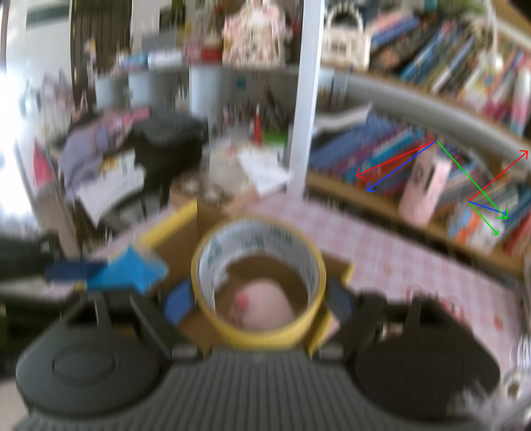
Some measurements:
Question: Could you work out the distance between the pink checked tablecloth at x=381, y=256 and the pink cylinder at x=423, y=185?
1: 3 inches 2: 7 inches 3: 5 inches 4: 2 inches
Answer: 2

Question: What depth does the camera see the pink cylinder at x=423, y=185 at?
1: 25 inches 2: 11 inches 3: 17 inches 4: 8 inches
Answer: 3

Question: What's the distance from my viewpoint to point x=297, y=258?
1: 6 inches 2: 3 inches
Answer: 1

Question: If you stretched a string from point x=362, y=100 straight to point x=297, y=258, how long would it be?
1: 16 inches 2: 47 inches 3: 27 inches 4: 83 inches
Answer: 3

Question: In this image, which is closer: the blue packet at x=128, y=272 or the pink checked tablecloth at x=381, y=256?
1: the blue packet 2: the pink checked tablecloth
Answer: 1

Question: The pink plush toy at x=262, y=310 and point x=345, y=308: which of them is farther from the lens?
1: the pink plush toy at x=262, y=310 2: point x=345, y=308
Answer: 1

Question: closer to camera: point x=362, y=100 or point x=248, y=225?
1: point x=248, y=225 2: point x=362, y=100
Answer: 1

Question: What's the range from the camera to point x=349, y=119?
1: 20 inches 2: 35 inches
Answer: 1

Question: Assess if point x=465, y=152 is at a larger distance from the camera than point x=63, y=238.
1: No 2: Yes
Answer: 1

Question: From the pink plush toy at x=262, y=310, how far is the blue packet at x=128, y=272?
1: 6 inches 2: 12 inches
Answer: 1

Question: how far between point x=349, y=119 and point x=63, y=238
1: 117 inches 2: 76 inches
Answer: 2

